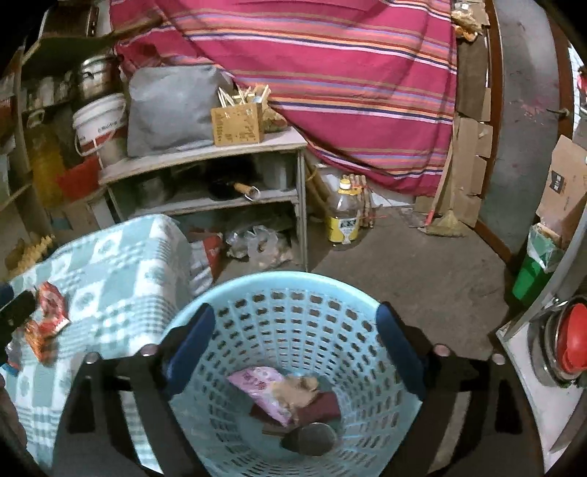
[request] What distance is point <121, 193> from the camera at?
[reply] The range from the camera to point <121, 193> is 69 centimetres.
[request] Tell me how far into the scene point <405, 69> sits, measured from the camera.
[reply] The range from the camera to point <405, 69> is 77 centimetres.
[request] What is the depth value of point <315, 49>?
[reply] Point <315, 49> sits 71 centimetres from the camera.
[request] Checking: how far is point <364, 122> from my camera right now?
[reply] From where the picture was taken, point <364, 122> is about 93 centimetres away.
